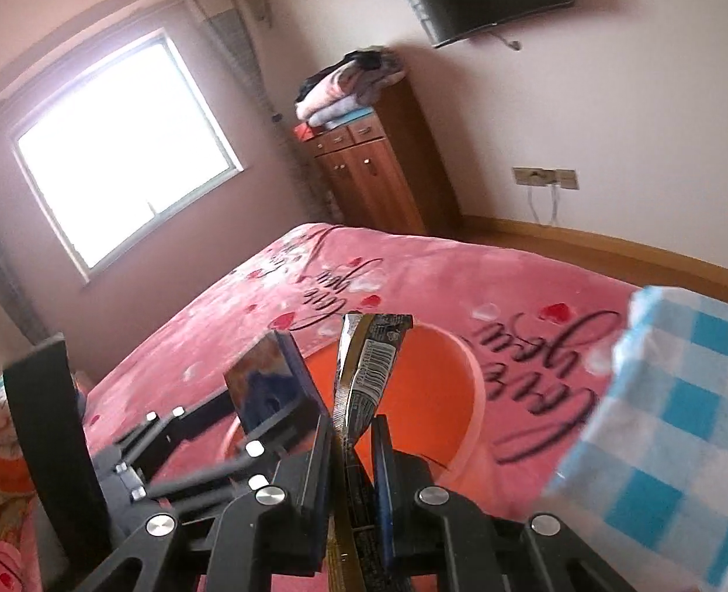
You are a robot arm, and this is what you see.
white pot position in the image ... white pot not visible
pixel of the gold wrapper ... (364, 370)
